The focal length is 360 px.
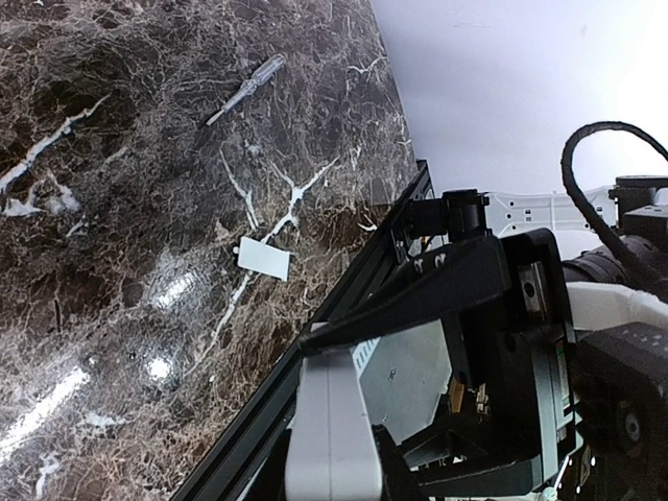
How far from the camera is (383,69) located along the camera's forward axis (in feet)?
1.87

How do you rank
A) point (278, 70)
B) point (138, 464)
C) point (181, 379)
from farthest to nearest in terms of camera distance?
point (278, 70), point (181, 379), point (138, 464)

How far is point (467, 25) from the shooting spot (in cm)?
55.8

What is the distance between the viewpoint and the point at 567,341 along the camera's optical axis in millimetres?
117

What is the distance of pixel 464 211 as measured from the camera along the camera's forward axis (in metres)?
0.50

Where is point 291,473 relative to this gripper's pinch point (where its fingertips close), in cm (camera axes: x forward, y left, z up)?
(-3.2, 0.9, 1.1)

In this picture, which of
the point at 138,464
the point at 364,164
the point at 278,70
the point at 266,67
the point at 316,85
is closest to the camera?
the point at 138,464

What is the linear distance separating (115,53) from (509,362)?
0.27 meters

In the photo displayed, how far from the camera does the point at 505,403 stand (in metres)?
0.13

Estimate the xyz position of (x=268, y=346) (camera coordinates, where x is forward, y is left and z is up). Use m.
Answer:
(0.292, 0.047, -0.079)

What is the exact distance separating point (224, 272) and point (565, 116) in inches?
26.81

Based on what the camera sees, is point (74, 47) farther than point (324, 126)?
No

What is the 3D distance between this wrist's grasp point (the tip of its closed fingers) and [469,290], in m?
0.07

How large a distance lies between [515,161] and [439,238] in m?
0.27

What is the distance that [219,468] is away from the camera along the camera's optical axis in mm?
231

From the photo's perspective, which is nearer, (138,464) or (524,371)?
(524,371)

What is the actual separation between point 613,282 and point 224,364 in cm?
25.5

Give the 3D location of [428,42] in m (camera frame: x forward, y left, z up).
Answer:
(0.609, -0.205, 0.416)

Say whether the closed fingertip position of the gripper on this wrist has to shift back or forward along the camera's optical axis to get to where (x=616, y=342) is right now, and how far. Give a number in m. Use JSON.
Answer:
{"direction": "back", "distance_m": 0.022}

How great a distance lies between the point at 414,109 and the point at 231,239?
58.0 cm

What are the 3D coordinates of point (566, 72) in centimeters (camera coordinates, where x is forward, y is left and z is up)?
(51.5, -45.9, 34.1)

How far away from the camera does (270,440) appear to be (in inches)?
11.18

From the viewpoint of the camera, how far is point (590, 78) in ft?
1.63

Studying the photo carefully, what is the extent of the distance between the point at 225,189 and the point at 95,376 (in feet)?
0.53

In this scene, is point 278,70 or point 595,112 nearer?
point 278,70

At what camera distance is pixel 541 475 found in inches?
4.28

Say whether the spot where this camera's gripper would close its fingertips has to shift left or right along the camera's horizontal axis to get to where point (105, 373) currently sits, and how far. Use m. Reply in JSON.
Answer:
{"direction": "left", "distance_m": 0.127}
